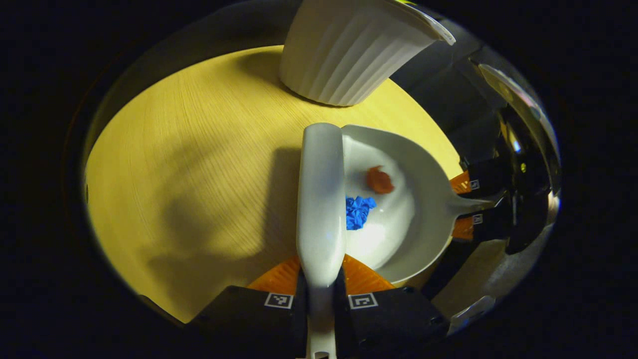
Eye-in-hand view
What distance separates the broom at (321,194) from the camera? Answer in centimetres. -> 11.7cm
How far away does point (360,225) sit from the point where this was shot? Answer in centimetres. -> 16.7cm
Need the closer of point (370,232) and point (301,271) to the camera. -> Point (301,271)
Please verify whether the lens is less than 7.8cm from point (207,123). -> No
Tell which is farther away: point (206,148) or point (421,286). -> Point (421,286)
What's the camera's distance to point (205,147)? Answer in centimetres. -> 17.0cm
